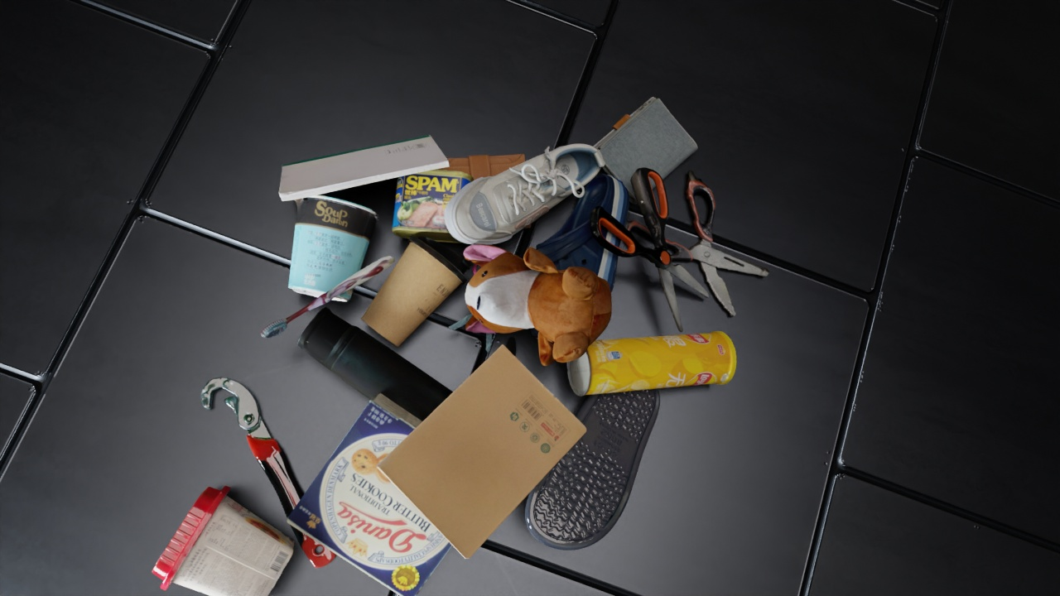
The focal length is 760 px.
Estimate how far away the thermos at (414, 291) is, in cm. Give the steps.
Opposite edges: (448, 246), (388, 342)
Actual size parallel to the image plane ≈ 14.6 cm
Size in pixels = √((448 − 388)² + (342 − 246)²) = 113 px
Distance = focal length × actual size ÷ size in pixels = 760 × 14.6 ÷ 113 = 98.2 cm
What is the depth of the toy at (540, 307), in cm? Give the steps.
Opposite edges: (465, 257), (611, 313)
Actual size parallel to the image plane ≈ 18.8 cm
Size in pixels = √((611 − 465)² + (313 − 257)²) = 156 px
Distance = focal length × actual size ÷ size in pixels = 760 × 18.8 ÷ 156 = 91.6 cm
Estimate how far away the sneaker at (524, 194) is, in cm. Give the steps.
Opposite edges: (445, 226), (605, 161)
Actual size parallel to the image plane ≈ 22.3 cm
Size in pixels = √((605 − 445)² + (226 − 161)²) = 173 px
Distance = focal length × actual size ÷ size in pixels = 760 × 22.3 ÷ 173 = 98.0 cm
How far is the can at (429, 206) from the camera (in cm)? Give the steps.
Opposite edges: (397, 181), (471, 181)
Actual size parallel to the image plane ≈ 9.7 cm
Size in pixels = 471 − 397 = 74 px
Distance = focal length × actual size ÷ size in pixels = 760 × 9.7 ÷ 74 = 99.6 cm
